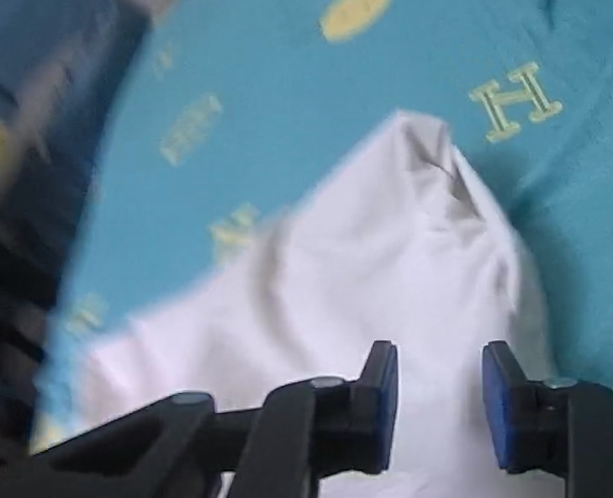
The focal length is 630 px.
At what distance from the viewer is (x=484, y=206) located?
0.238 meters

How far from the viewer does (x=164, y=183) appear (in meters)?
0.573

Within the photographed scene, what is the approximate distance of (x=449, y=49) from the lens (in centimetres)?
37.3

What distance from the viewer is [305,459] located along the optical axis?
0.077 meters

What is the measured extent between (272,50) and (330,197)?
307 millimetres

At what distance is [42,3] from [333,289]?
131.8cm

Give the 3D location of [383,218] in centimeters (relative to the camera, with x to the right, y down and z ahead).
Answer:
(3.4, -1.4, 27.4)

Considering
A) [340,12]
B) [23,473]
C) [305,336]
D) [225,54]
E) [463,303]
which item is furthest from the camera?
[225,54]

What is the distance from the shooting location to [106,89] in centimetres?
107.9

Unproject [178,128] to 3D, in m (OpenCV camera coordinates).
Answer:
(-0.133, -0.120, 0.624)

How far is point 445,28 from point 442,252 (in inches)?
7.99

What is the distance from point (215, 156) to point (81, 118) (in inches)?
26.77

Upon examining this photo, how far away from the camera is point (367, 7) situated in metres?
0.469

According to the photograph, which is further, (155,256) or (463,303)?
(155,256)

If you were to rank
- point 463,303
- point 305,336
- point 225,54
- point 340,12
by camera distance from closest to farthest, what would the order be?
1. point 463,303
2. point 305,336
3. point 340,12
4. point 225,54

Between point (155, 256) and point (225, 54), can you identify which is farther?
point (225, 54)

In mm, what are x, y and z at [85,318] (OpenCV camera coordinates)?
(-208, 65, 558)

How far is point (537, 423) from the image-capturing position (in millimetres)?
94

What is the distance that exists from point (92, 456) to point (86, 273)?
1.854 feet

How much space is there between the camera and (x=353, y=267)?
0.920 ft

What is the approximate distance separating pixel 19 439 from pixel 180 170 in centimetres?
136.9

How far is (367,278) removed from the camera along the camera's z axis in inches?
10.76

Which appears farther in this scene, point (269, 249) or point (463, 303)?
point (269, 249)
